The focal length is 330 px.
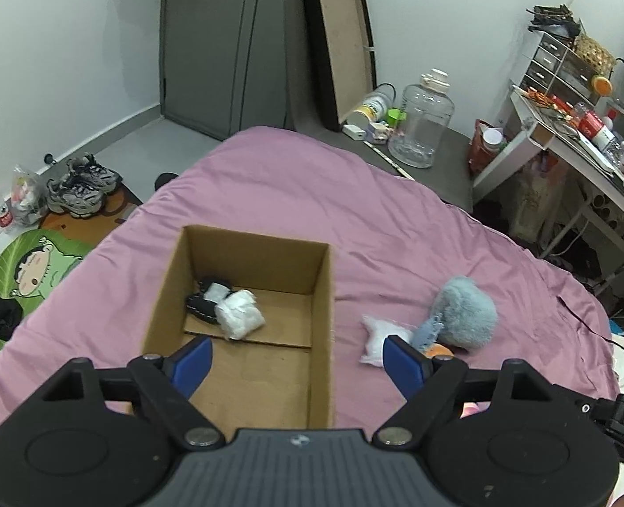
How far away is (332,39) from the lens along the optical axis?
0.684 meters

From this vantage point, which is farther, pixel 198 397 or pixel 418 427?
pixel 198 397

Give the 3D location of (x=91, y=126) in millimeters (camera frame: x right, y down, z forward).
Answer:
(-925, -547, 1090)

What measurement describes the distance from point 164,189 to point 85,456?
48.2cm

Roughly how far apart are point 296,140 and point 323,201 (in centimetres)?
17.7

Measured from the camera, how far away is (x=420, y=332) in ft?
1.125

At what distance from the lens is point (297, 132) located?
63.1cm

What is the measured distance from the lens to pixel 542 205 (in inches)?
29.38

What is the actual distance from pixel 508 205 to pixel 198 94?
1.307 m

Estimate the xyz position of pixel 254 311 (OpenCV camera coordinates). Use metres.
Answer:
(-0.058, 0.057, 0.322)

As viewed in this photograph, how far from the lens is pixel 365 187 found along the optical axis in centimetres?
53.9

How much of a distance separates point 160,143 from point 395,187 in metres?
1.165

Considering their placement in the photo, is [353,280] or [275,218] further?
[275,218]

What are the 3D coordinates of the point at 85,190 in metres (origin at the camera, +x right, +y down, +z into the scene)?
(-0.765, -0.221, 0.913)

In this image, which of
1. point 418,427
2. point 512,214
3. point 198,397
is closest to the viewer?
point 418,427

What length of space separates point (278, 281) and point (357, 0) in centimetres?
88.7

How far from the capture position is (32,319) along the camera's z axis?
28.5 centimetres

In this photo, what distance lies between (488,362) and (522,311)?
12.5 centimetres

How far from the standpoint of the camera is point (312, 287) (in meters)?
0.371

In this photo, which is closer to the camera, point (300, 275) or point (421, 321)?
point (300, 275)

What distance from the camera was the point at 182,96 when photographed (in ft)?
4.352

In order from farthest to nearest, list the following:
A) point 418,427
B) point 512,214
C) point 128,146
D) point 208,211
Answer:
point 128,146
point 512,214
point 208,211
point 418,427

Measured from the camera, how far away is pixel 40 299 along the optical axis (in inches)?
28.20
